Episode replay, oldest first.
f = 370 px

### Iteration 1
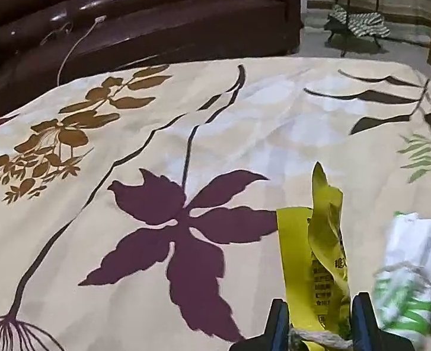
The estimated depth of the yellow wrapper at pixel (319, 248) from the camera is 0.4 feet.
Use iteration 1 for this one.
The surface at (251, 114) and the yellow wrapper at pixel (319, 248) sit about 0.7 feet from each other.
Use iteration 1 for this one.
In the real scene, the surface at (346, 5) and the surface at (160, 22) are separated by 3.9 feet, point to point.

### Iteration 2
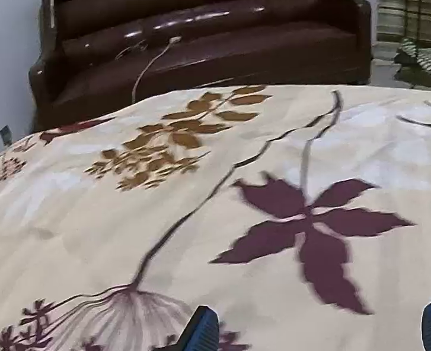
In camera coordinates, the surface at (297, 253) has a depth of 0.7 feet.
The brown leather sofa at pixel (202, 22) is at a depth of 6.9 feet.
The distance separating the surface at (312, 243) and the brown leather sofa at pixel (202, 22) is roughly 6.9 feet.
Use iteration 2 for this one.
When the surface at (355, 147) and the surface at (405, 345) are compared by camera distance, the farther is the surface at (355, 147).
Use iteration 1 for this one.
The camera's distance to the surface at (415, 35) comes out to 6.7 feet.

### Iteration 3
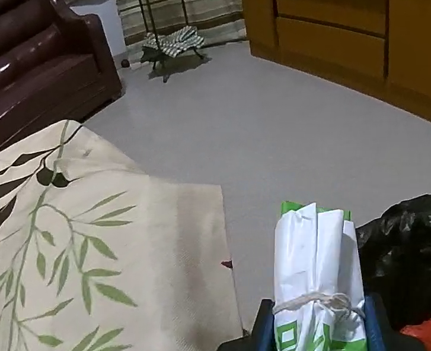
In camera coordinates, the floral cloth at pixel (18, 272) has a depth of 0.7 feet.
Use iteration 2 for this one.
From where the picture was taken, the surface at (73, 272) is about 0.8 feet away.
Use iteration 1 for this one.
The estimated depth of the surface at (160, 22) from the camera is 5.8 feet.
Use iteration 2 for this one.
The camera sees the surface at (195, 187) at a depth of 1.0 feet.
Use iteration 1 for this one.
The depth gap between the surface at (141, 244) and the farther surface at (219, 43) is 5.4 feet.
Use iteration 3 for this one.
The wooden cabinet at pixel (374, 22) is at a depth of 3.9 feet.
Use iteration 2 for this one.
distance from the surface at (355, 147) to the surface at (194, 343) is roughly 0.8 feet
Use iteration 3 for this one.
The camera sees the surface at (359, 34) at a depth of 4.3 feet.
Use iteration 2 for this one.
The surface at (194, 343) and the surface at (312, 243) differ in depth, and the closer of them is the surface at (194, 343).
